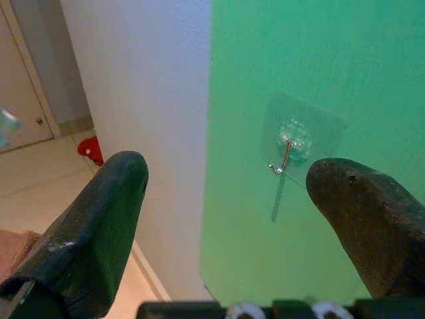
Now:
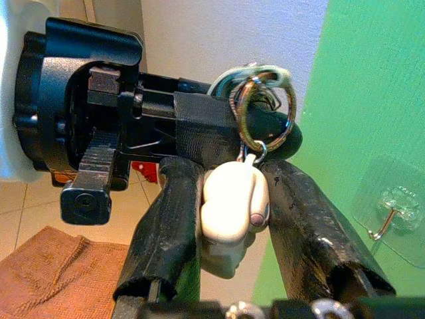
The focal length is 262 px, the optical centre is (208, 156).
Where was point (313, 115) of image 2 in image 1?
[218, 63]
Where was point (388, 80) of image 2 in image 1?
[270, 14]
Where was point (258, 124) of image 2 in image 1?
moved
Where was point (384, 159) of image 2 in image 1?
[277, 94]
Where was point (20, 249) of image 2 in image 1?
out of view
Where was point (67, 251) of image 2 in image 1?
[15, 249]
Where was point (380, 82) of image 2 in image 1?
[265, 16]
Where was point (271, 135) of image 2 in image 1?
moved
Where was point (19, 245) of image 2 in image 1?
out of view
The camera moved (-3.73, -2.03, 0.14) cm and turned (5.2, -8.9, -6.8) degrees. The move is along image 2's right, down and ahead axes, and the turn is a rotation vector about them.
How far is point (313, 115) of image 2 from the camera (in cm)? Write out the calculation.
In image 1: (218, 63)
Lens distortion: small
With the camera's turn undone = (218, 63) rotated by (-5.2, 8.9, 6.8) degrees = (268, 92)
Shift in x = 268 - 313 = -45 px
Pixels from centre = 268 - 208 = 60 px
Depth = (focal length · move right - pixels from centre · move ahead) / shift = (262 · (-3.73) - 60 · 0.14) / (-45) = (-977.26 - 8.4) / (-45) = -985.66 / (-45) = 21.9 cm
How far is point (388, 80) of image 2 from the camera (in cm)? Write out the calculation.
In image 1: (270, 14)
Lens distortion: too large to triangulate
Depth ≈ 15.5 cm
